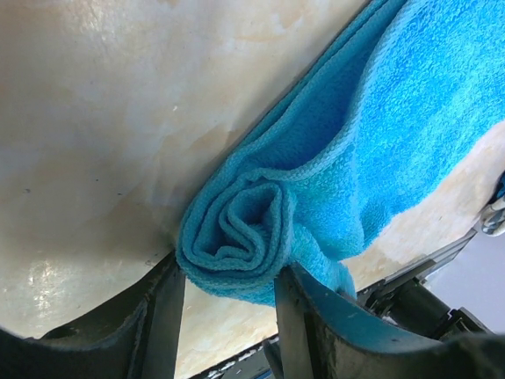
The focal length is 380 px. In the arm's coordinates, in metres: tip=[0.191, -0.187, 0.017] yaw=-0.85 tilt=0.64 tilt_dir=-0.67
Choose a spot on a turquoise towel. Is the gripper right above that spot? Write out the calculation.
Turquoise towel: at (431, 68)
Where the gripper would land: (227, 260)
Offset right in the picture ≈ 0.091 m
Offset up in the picture ≈ 0.058 m
Picture right, in the arm's axes = (cos(yaw), sin(yaw)) = (cos(-0.85), sin(-0.85)) = (0.660, -0.751)
Picture up, in the arm's axes = (-sin(yaw), cos(yaw)) = (0.751, 0.660)
Move = offset right × picture right + offset up × picture up = 0.091 × (0.660, -0.751) + 0.058 × (0.751, 0.660) = (0.104, -0.030) m
Goal = tip + move = (0.191, -0.187) + (0.104, -0.030) = (0.295, -0.217) m
Distance to move = √(0.104² + (-0.030)²) = 0.108 m
Lined up (within 0.02 m)? 0.108 ≥ 0.02, so no
